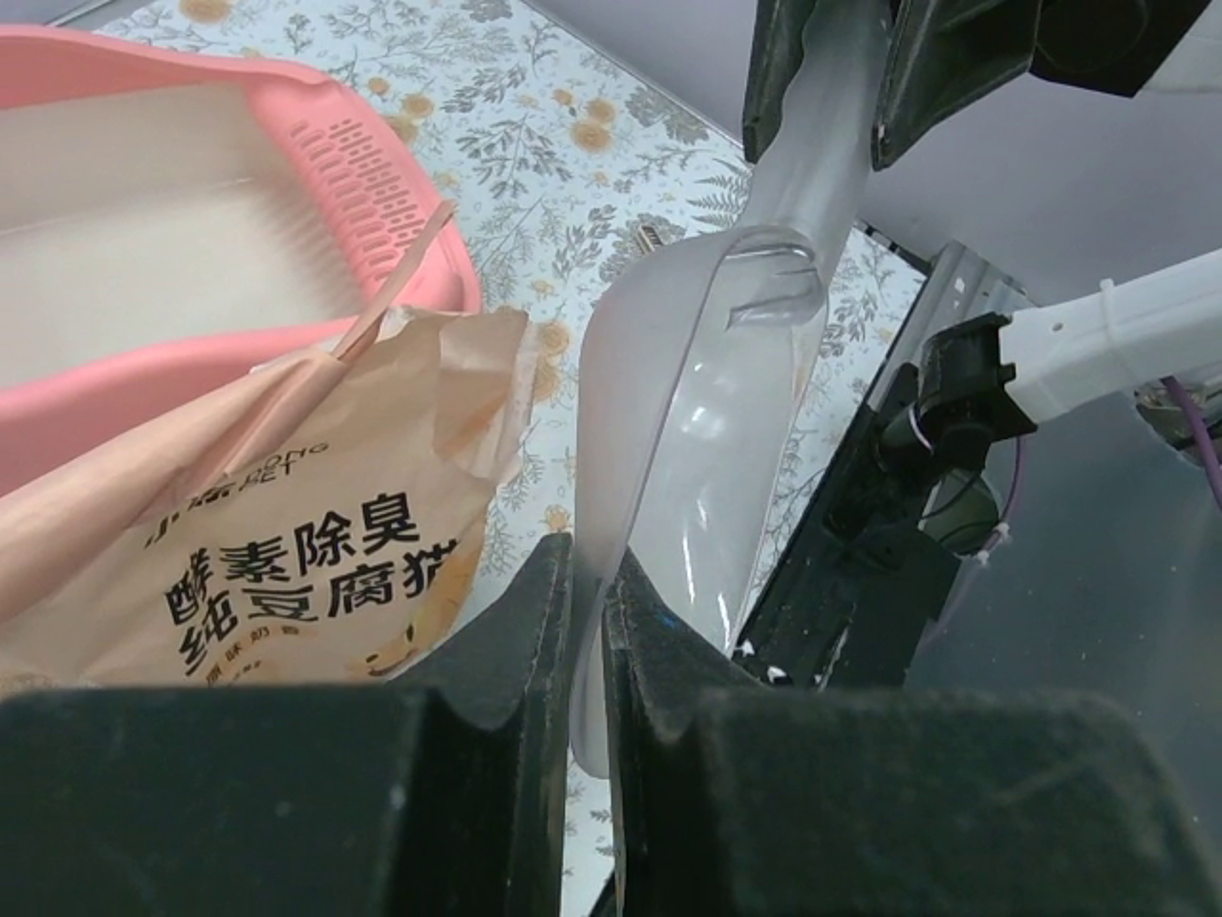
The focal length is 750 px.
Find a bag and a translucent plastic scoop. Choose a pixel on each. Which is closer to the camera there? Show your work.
Bag: pixel (281, 530), depth ≈ 27.0 cm
Translucent plastic scoop: pixel (701, 339), depth ≈ 15.2 cm
Compare the depths: 15.2 < 27.0
Closer to the camera: translucent plastic scoop
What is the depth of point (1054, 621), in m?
0.608
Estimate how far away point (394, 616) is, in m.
0.325
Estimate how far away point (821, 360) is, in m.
0.664
